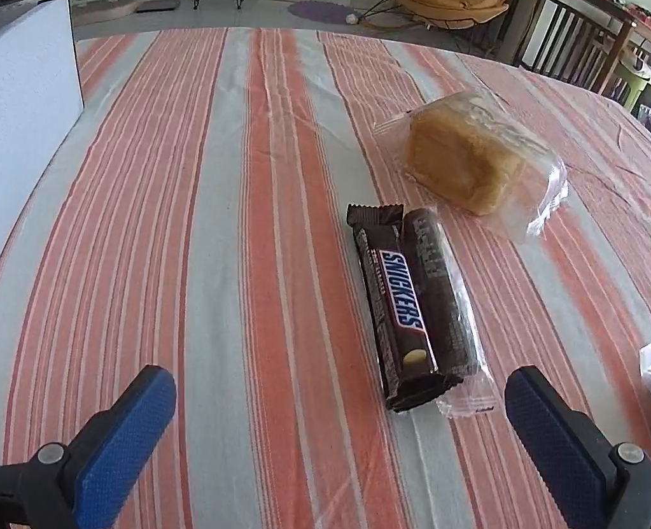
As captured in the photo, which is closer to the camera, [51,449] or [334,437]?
[51,449]

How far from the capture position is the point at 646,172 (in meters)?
0.366

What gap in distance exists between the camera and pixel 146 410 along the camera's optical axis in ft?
0.304

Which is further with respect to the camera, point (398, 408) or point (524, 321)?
point (524, 321)

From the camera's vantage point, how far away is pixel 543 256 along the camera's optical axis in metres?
0.228

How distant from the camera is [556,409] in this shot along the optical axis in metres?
0.079

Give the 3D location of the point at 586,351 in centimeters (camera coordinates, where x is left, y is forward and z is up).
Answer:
(-14.9, 18.5, -5.1)

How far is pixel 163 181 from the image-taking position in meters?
0.217

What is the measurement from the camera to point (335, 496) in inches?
5.04

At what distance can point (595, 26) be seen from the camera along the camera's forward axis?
1.356 meters

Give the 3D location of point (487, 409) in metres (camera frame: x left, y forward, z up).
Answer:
(-0.071, 0.155, -0.064)

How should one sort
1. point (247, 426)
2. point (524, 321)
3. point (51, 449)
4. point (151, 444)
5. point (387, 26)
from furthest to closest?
point (387, 26) > point (524, 321) > point (247, 426) > point (151, 444) > point (51, 449)

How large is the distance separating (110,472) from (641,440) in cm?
24.5

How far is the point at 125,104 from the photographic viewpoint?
10.44 inches

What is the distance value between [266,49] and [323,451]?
37.2 centimetres

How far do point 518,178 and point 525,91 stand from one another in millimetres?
310

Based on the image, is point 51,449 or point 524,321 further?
point 524,321

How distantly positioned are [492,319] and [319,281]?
0.302 ft

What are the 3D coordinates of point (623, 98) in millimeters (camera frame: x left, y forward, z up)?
(-1520, 1436, 838)

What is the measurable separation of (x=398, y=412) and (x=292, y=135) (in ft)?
0.637

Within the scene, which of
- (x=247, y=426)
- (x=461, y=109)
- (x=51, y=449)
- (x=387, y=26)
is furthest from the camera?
(x=387, y=26)

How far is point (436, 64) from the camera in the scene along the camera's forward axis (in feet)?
1.345

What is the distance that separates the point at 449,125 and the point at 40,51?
262mm
